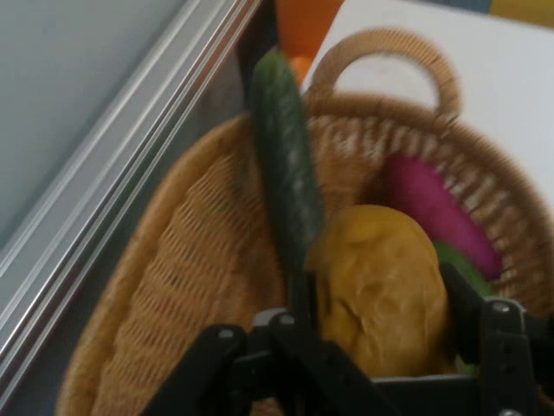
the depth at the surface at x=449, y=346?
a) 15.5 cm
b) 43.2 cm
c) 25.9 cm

a

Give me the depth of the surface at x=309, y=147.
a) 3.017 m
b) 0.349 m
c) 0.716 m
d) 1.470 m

b

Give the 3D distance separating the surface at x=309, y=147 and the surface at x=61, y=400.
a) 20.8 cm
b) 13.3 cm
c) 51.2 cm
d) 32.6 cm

a

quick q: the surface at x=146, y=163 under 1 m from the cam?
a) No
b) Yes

b

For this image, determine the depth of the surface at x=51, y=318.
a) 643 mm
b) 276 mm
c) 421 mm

c

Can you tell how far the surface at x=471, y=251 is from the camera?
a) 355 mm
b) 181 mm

a

